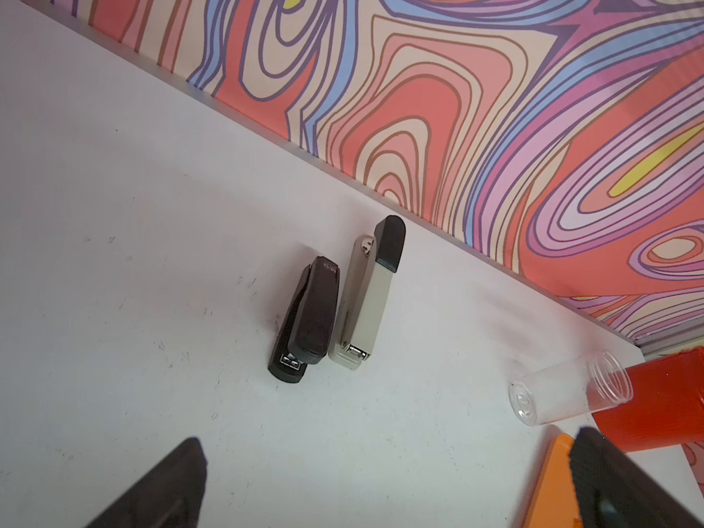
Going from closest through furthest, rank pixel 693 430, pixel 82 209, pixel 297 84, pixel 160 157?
pixel 82 209
pixel 160 157
pixel 297 84
pixel 693 430

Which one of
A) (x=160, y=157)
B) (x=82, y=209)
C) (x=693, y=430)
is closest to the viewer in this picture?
(x=82, y=209)

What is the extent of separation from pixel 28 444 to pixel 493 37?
1.540ft

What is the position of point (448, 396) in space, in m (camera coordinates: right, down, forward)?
(0.105, 0.134, 0.375)

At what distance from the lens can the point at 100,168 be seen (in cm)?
29.2

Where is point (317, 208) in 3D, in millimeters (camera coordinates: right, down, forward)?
(-37, -60, 401)

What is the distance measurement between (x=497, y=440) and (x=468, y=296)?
6.75 inches

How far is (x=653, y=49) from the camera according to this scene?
349 mm

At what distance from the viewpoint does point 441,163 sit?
0.465 m

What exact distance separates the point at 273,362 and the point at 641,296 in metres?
0.734

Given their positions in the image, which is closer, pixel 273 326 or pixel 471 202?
pixel 273 326

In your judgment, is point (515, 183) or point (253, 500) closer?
point (253, 500)

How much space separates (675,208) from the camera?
1.631ft

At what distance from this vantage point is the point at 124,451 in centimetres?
21.9

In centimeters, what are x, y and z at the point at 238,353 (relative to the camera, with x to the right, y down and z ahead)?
(-8.7, 6.5, 27.9)

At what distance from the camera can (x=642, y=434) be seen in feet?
1.540

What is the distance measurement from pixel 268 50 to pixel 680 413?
2.135ft

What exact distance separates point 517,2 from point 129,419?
45.5 centimetres

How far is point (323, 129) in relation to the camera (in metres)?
0.437

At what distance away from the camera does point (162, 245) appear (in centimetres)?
28.9

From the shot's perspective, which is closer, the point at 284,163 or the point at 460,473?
the point at 460,473

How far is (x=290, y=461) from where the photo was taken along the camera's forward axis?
0.263 meters

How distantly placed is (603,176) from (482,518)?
0.432 meters
